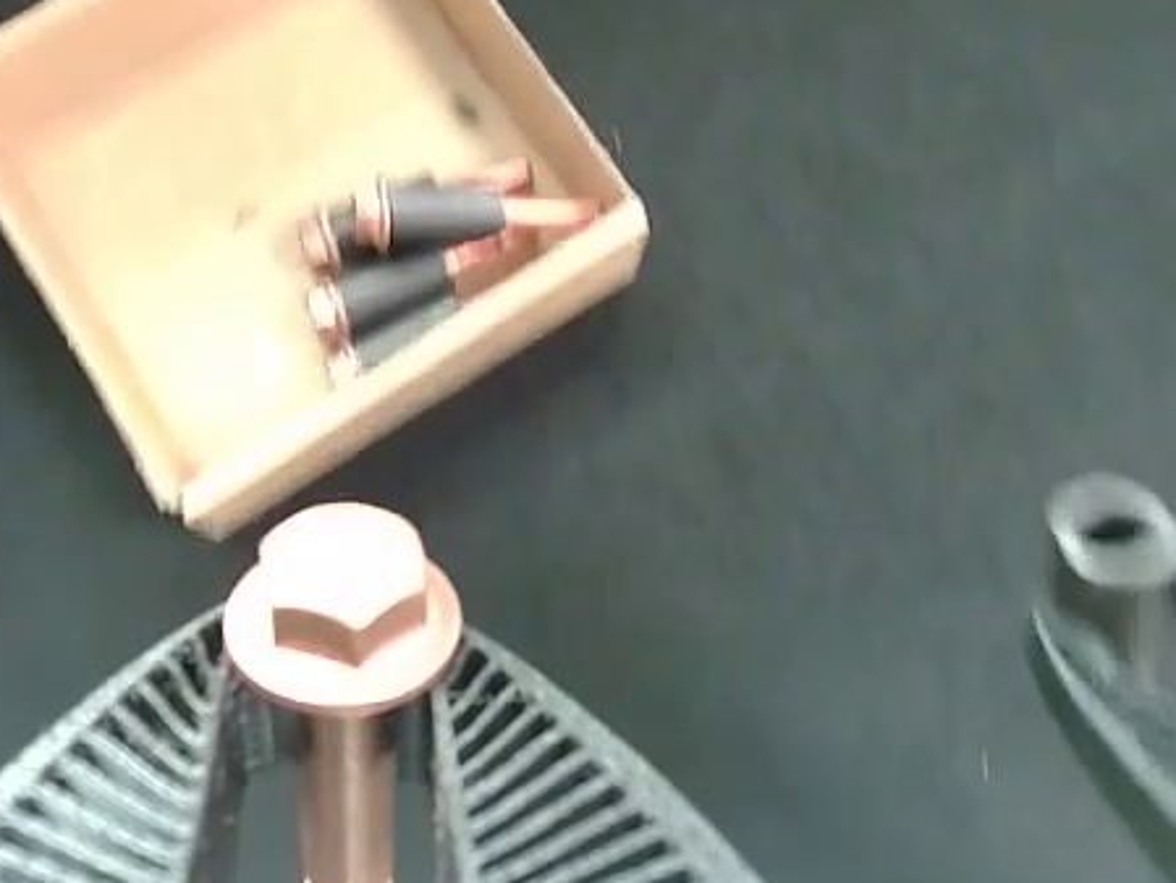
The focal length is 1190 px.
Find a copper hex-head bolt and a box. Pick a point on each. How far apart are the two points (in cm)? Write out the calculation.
Copper hex-head bolt: at (344, 622), depth ≈ 10.7 cm
Box: at (302, 43), depth ≈ 39.0 cm
Difference across the image ≈ 14.9 cm
Depth difference = 39.0 − 10.7 = 28.3 cm
Total distance = √(difference across the image² + depth difference²) = √(14.9² + 28.3²) = 32.0 cm
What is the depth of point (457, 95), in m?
0.386
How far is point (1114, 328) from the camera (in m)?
0.359
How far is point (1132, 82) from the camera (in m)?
0.378
